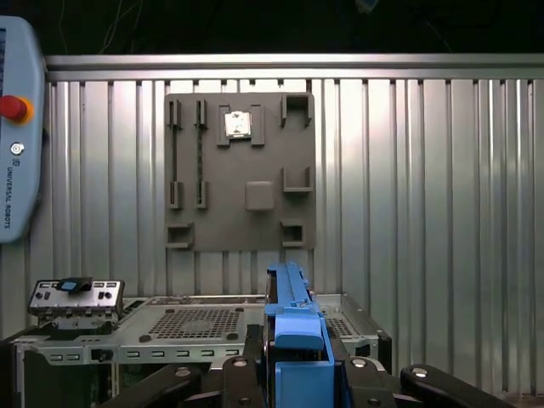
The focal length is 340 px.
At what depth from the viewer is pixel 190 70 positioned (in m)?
0.465

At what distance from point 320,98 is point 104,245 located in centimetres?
36.5

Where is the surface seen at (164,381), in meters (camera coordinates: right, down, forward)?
(-0.031, 0.050, 0.097)

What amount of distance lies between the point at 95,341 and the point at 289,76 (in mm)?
393

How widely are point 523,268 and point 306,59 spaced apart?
42.3 cm

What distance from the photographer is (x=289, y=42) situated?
4.193 feet

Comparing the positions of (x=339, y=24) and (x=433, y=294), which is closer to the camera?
(x=433, y=294)

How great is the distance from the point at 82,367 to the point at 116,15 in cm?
130.8

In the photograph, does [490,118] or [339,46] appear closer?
[490,118]

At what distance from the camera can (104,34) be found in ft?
4.162

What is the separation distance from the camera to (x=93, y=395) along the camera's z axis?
17.71 inches

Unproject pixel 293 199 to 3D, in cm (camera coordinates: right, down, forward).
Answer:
(3.0, -1.3, 46.1)

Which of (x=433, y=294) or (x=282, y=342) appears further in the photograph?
(x=433, y=294)

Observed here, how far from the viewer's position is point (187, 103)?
0.456m

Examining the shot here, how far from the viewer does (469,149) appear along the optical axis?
18.46 inches

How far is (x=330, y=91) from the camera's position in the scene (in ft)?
1.534

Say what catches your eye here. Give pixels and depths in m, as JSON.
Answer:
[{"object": "grey plate", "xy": [238, 169], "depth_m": 0.459}, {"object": "pendant", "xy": [18, 127], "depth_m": 0.428}]

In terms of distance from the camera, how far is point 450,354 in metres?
0.468
